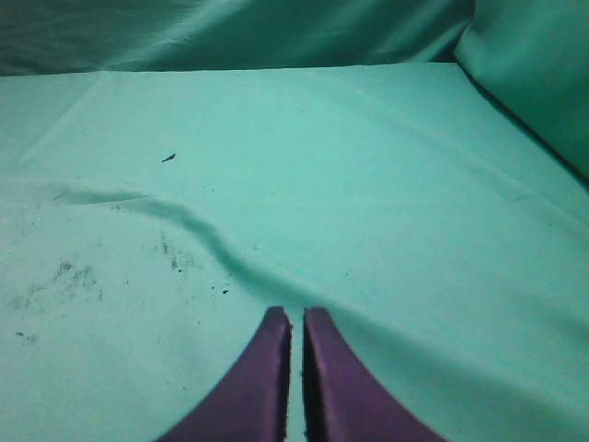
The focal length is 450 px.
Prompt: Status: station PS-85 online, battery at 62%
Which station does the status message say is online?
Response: Station PS-85

Prompt: Can you tell how far the point at (439, 350) is from the camera, in centimetres? Leave out the unit.
Response: 26.6

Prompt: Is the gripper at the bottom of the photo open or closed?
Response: It looks almost closed, with only a narrow gap between its fingers.

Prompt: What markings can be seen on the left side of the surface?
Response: There are dark smudges and specks on it.

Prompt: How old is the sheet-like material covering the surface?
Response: The photo can't tell us how old it is.

